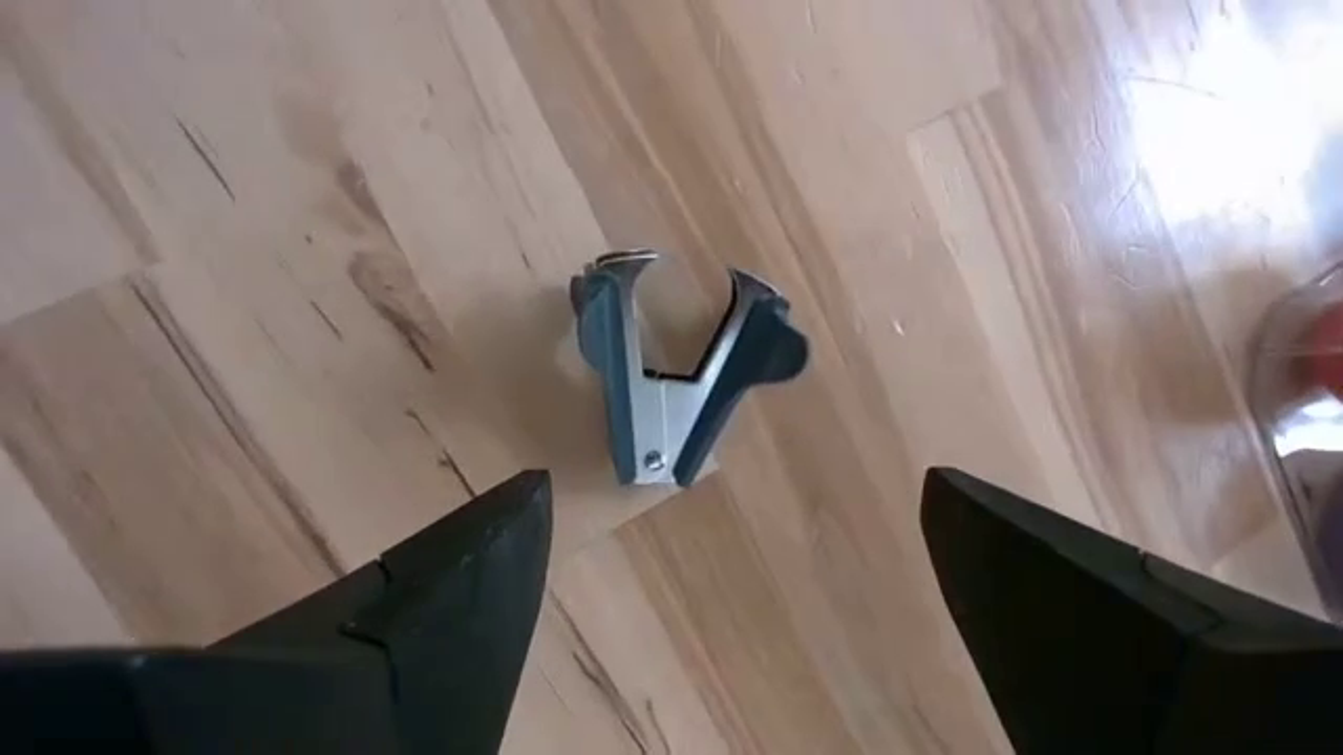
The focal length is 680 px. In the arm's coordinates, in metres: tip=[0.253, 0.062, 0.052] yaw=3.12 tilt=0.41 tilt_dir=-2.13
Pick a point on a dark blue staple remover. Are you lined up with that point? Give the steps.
Dark blue staple remover: pixel (672, 395)
Going straight down, the gripper lands at: (680, 454)
Gap right in the picture ≈ -0.002 m
Gap up in the picture ≈ 0.014 m
Picture right, in the arm's axes = (cos(yaw), sin(yaw)) = (cos(3.12), sin(3.12)) = (-1.000, 0.022)
Picture up, in the arm's axes = (-sin(yaw), cos(yaw)) = (-0.022, -1.000)
Move = gap right × picture right + gap up × picture up = -0.002 × (-1.000, 0.022) + 0.014 × (-0.022, -1.000) = (0.002, -0.014) m
Target = tip + move = (0.253, 0.062) + (0.002, -0.014) = (0.255, 0.048) m
Distance to move = √(0.002² + (-0.014)²) = 0.014 m
Lined up (within 0.02 m)? 0.014 < 0.02, so yes
